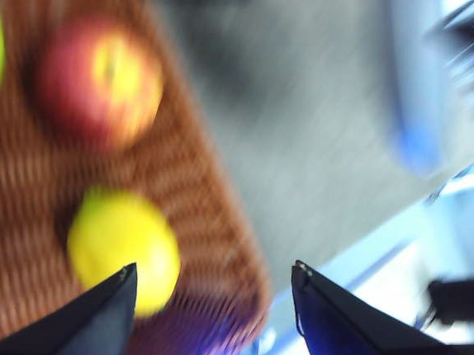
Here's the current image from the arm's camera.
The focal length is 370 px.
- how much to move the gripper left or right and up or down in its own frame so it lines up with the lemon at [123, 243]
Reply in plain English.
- The sideways and vertical offset from the gripper's axis to the lemon at [123, 243] is 5.5 centimetres left and 3.2 centimetres down.
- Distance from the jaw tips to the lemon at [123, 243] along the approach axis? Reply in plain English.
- To be level with the lemon at [123, 243], the gripper must still advance 8.6 centimetres.
